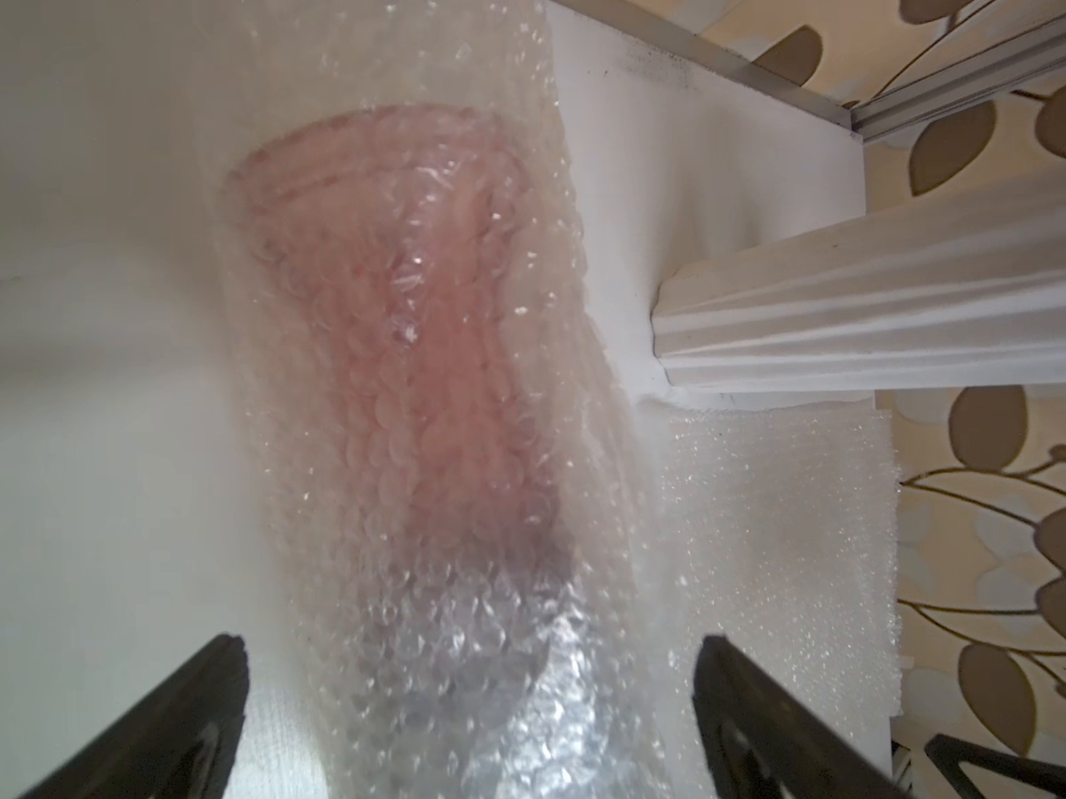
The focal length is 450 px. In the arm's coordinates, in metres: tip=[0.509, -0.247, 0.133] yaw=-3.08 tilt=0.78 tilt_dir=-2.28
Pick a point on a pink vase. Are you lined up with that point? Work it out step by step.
Pink vase: pixel (406, 315)
Where the gripper would land if it went straight down: (420, 620)
Gap right in the image ≈ -0.008 m
Gap up in the image ≈ 0.070 m
Image right, in the arm's axes = (cos(yaw), sin(yaw)) = (cos(-3.08), sin(-3.08)) = (-0.998, -0.062)
Image up, in the arm's axes = (-sin(yaw), cos(yaw)) = (0.062, -0.998)
Move = gap right · image right + gap up · image up = -0.008 · (-0.998, -0.062) + 0.070 · (0.062, -0.998) = (0.012, -0.069) m
Target = tip + move = (0.509, -0.247) + (0.012, -0.069) = (0.521, -0.316) m
Length of the move = √(0.012² + (-0.069)²) = 0.070 m
Lined up (within 0.02 m)? 0.070 ≥ 0.02, so no
